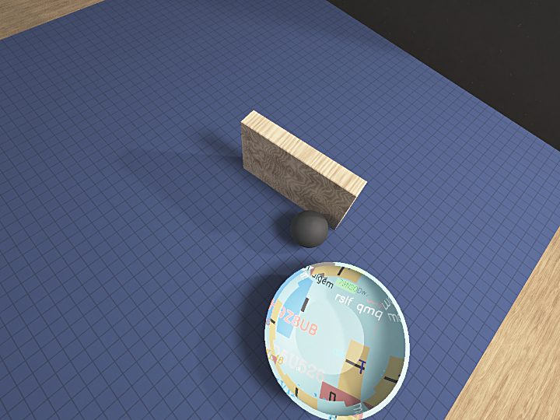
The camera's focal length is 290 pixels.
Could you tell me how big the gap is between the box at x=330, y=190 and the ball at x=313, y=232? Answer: ~0.5 cm.
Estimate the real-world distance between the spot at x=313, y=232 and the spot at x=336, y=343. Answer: ~10.6 cm.
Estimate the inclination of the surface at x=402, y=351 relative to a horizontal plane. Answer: ~74 deg.
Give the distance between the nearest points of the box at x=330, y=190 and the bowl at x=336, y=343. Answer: ~4.7 cm.
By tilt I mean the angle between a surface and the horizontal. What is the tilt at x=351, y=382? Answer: ~32 deg.
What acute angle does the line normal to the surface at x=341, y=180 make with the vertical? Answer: ~2 deg.
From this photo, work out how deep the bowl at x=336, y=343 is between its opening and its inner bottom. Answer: ~2.9 cm.
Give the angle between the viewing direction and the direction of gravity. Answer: ~26 deg.
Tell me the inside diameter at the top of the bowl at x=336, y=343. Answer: ~11.8 cm.
